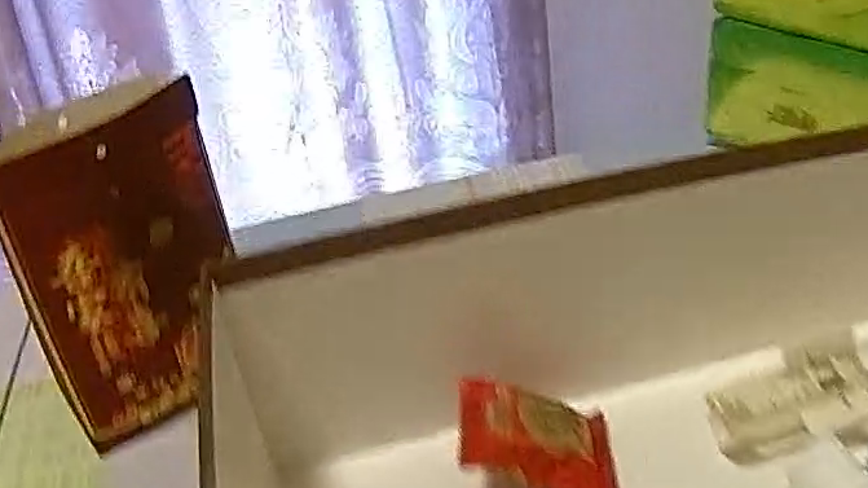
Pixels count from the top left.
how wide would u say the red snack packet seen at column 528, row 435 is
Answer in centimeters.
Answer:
3.8cm
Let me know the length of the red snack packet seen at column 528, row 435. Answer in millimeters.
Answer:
70mm
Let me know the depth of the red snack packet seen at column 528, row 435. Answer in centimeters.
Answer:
39.3cm
